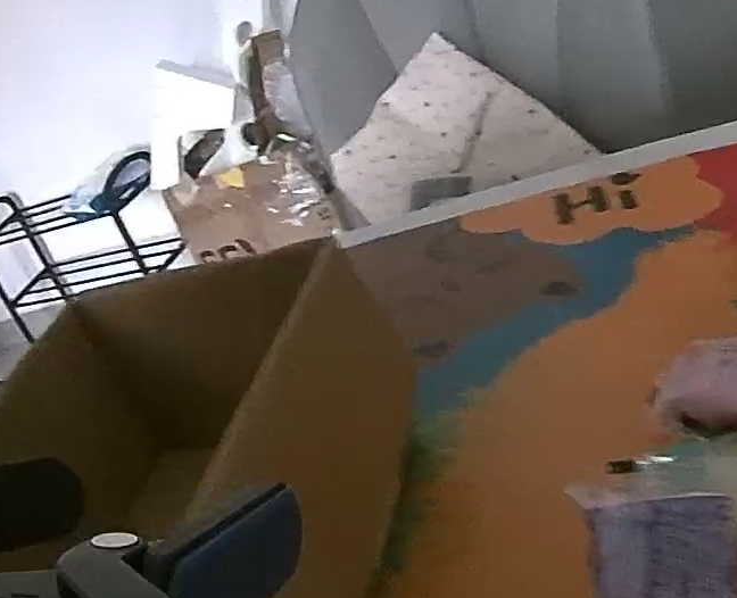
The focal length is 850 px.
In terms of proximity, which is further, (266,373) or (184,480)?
(184,480)

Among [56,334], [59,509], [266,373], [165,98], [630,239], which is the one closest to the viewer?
[59,509]

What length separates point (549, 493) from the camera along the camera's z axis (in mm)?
325

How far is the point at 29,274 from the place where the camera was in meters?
2.513

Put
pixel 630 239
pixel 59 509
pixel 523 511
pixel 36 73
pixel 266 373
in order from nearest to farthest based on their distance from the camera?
pixel 59 509 < pixel 266 373 < pixel 523 511 < pixel 630 239 < pixel 36 73

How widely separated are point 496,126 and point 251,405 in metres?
0.847

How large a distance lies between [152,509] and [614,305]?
0.828ft

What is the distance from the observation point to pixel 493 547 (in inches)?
12.30

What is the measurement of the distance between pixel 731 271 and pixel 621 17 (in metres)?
0.664

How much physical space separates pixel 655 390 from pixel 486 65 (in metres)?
0.842

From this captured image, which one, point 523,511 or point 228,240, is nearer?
point 523,511

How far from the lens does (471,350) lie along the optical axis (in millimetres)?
428

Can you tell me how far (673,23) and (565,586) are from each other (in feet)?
6.018

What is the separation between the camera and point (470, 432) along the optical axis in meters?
0.375

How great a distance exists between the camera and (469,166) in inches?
41.89

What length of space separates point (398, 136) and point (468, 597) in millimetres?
834

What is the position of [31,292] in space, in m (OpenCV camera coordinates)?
(-1.052, -0.016, 2.491)

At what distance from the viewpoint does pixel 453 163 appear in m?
1.061

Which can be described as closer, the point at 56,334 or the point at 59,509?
the point at 59,509

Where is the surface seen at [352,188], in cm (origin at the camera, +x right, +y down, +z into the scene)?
(-2.2, -13.8, 106.8)

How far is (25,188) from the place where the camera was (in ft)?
7.733

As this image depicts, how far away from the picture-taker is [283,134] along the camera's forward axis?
185.7cm

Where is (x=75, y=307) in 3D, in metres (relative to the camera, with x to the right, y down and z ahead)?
(-0.147, 0.004, 0.406)
